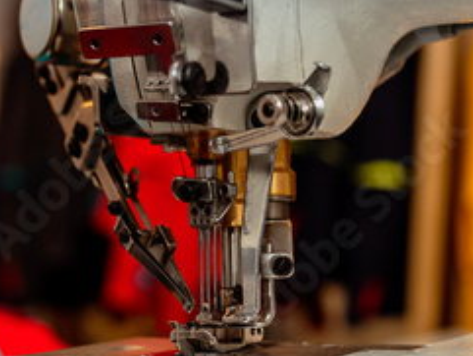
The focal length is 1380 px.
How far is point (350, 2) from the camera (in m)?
0.492
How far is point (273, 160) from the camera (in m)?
0.502
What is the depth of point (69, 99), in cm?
52.4
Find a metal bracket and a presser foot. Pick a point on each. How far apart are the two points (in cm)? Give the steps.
Metal bracket: at (130, 42), depth ≈ 49.3 cm
Presser foot: at (212, 339), depth ≈ 50.0 cm
Gap across the image ≈ 11.0 cm
Depth gap = 50.0 - 49.3 = 0.7 cm
Straight-line distance = sqrt(gap across the image^2 + depth gap^2) = sqrt(11.0^2 + 0.7^2) = 11.0 cm
